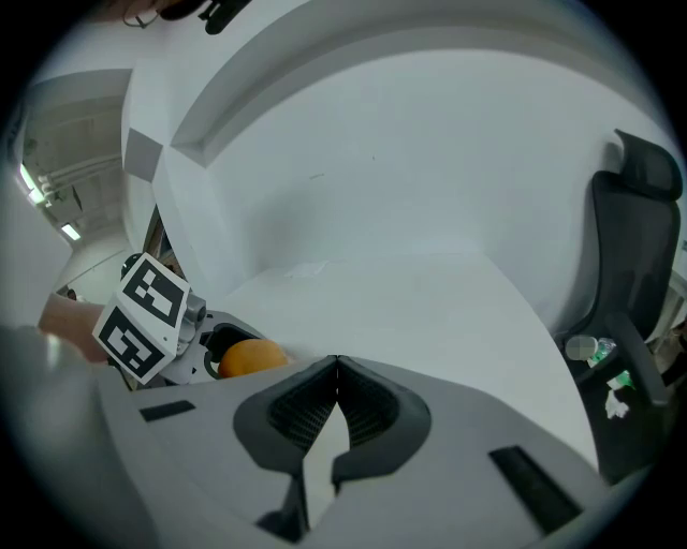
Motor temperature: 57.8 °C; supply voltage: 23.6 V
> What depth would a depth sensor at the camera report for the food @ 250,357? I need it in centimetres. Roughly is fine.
16 cm
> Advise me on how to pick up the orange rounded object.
Grip it gently around its sides.
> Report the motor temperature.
57.8 °C
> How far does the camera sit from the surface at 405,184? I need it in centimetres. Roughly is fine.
37 cm
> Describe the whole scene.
A wide-angle wrist view looks out over a mostly empty white table against a white wall. A gripper with black jaws fills the foreground, and to the left a second device with printed square markers is beside an orange rounded object. A black office chair stands on the right.
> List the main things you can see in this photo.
A white table, a black office chair, an orange rounded object, black gripper jaws, and a white device with black-and-white square markers.
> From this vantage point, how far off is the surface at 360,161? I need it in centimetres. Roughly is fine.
38 cm
